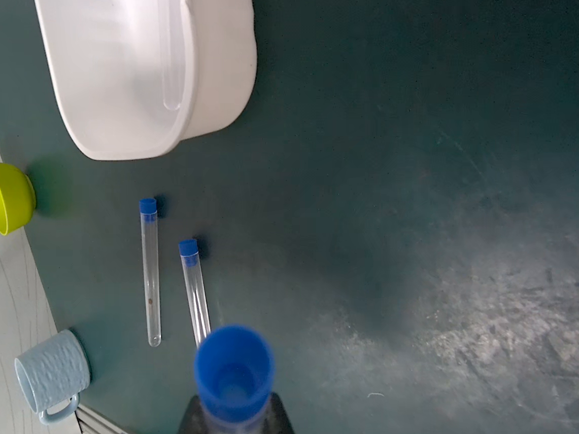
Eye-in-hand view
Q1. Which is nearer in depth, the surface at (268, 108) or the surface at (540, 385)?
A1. The surface at (540, 385) is nearer the lens.

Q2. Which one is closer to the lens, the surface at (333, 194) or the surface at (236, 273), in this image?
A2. That would be the surface at (333, 194).

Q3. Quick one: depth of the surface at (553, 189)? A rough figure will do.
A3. Around 0.15 m.

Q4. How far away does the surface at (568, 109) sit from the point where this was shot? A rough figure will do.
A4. Approximately 0.15 m.

